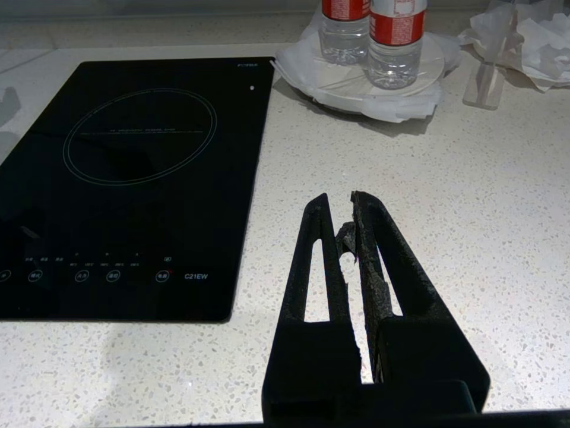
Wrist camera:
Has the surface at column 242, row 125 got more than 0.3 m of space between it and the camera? yes
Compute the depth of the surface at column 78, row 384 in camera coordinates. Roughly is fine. 0.30 m
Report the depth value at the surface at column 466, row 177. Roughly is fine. 0.39 m
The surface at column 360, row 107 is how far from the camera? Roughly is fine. 0.44 m
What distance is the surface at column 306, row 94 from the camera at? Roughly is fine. 0.48 m
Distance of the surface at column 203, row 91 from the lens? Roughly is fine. 0.53 m
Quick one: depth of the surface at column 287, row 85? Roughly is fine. 0.53 m
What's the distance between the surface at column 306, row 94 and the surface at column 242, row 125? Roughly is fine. 0.09 m
